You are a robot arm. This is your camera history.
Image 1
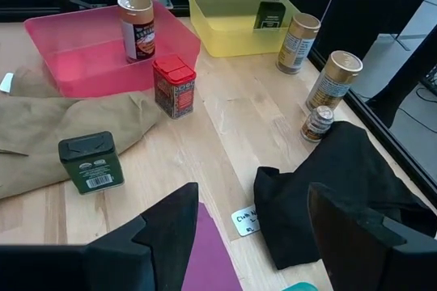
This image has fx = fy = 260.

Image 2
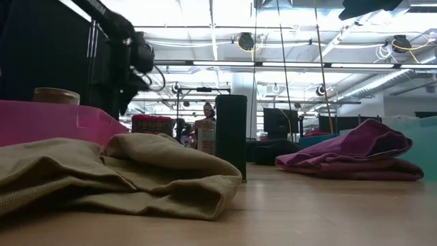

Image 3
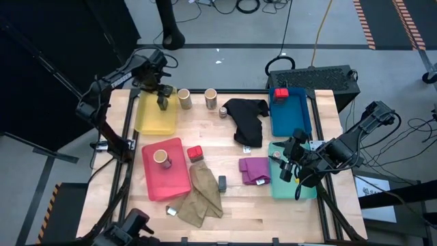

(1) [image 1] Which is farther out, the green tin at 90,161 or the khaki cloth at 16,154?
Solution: The khaki cloth.
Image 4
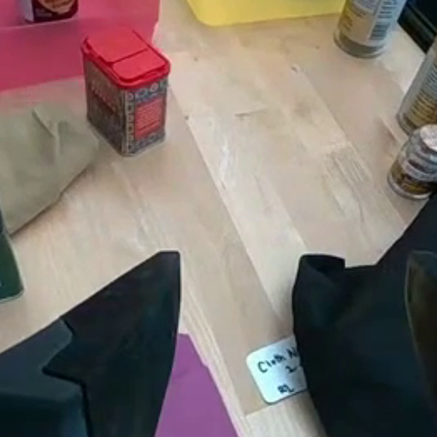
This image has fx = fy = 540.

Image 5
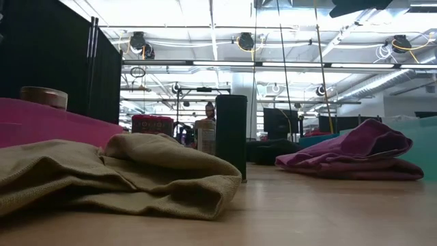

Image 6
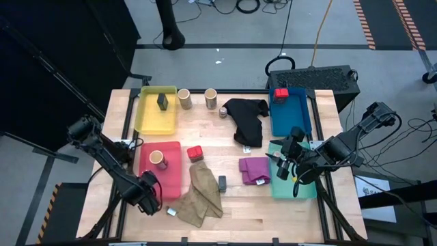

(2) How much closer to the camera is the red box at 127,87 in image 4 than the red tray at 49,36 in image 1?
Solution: 8.2 centimetres.
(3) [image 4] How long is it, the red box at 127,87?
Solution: 10.1 centimetres.
